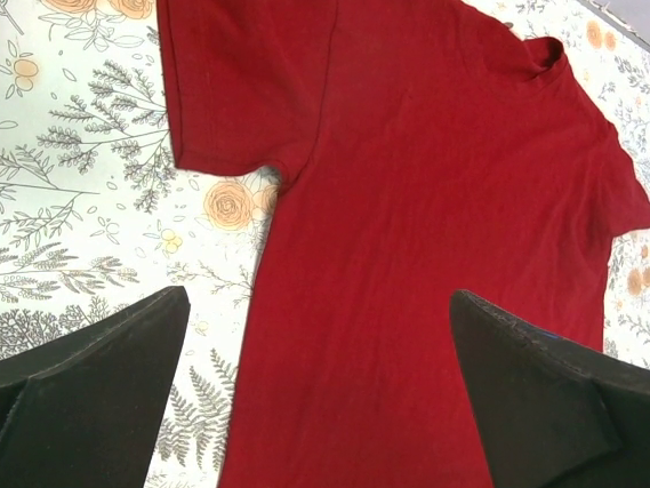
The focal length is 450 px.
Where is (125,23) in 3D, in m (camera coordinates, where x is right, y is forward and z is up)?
(-0.141, 0.311, 0.155)

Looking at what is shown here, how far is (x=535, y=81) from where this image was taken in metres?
0.533

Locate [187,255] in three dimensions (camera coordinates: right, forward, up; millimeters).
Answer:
(-101, 330, -8)

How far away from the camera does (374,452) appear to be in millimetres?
407

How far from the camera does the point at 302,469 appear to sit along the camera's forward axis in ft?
1.212

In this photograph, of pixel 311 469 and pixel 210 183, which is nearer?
pixel 210 183

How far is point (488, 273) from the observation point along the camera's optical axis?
0.489 metres

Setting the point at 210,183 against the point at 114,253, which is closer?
the point at 114,253

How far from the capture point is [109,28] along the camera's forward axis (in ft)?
1.004

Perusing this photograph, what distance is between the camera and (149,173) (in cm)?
31.7

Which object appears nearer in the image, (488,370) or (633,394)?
(633,394)

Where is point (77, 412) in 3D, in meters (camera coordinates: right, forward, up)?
(-0.047, 0.083, -0.032)

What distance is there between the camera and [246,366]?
1.144ft

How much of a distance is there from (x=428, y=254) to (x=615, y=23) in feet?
1.636

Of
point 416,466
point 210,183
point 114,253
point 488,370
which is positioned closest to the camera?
point 488,370

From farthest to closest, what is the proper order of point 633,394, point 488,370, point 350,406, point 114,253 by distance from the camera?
point 350,406 > point 114,253 > point 488,370 > point 633,394

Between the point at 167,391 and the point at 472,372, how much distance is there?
0.089 meters

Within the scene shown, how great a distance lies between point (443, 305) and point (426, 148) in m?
0.159

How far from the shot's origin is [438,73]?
45.6cm

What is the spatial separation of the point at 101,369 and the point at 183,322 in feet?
0.181

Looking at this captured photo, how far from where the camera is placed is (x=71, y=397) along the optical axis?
0.266 feet

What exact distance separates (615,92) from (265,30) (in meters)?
0.548

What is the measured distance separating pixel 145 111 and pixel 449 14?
1.065 feet
